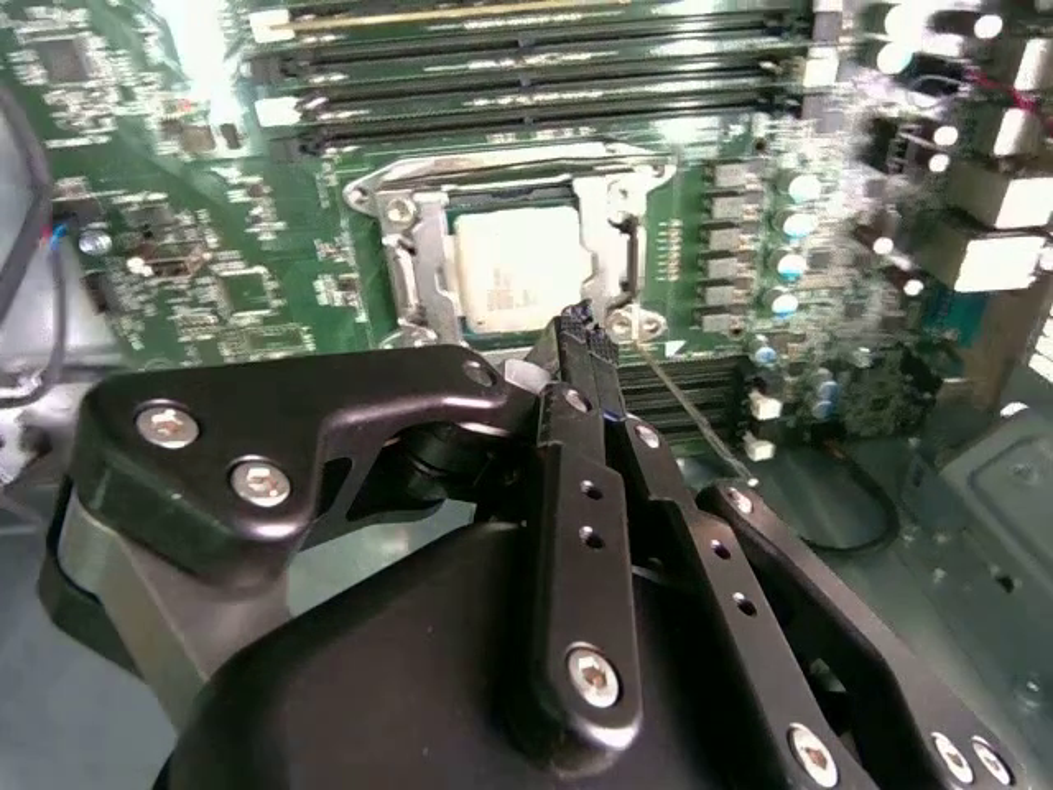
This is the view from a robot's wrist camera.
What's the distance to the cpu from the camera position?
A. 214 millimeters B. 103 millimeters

A

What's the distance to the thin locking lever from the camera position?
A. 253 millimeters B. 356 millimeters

A

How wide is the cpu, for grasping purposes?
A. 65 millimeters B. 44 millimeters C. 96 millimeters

B

